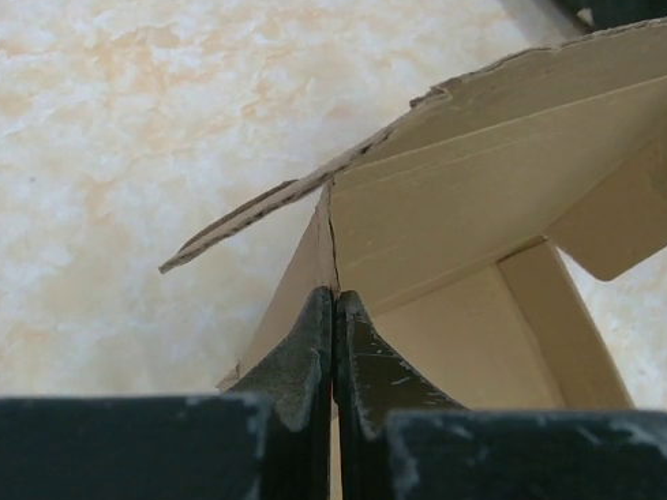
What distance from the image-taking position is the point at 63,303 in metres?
0.380

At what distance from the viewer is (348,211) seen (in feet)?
0.600

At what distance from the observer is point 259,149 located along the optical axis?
45.7 cm

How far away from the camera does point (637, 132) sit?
0.262 meters

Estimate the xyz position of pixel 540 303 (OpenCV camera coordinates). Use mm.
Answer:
(162, 41, 414)

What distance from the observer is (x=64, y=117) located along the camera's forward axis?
0.426 meters

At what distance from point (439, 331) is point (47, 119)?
1.156 ft

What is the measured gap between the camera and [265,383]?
0.280 ft

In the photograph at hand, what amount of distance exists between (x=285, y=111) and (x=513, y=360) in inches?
11.24

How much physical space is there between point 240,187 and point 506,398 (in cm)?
26.7

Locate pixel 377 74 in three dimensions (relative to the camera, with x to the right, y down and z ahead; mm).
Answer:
(43, -171, 514)

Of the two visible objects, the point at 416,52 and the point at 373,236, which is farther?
the point at 416,52

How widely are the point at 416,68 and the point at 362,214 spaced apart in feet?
1.257

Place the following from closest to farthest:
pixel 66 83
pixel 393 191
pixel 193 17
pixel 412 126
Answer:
pixel 412 126 < pixel 393 191 < pixel 66 83 < pixel 193 17

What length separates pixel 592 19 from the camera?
0.557 m

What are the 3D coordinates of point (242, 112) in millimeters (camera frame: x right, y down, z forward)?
(-80, -121, 465)

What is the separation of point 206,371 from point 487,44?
0.438m

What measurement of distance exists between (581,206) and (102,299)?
337 mm

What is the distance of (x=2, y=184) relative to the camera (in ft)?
1.303

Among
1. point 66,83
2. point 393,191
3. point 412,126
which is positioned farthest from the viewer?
point 66,83

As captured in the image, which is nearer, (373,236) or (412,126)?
(412,126)

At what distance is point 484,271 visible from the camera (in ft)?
1.399

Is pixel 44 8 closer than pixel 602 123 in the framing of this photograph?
No
